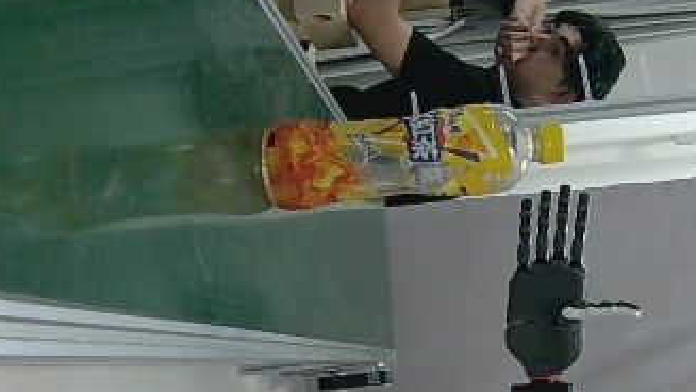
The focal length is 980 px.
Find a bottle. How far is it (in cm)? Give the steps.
Location: (467, 150)
Endpoints: (410, 118), (416, 192)
Size in pixels = sqrt((416 - 410)^2 + (192 - 118)^2) = 74 px
Real size: about 5.9 cm
Distance = focal length * real size / size in pixels = 980 * 5.9 / 74 = 78.1 cm
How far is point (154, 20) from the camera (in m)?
0.500
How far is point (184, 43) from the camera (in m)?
0.548
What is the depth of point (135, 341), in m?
0.438
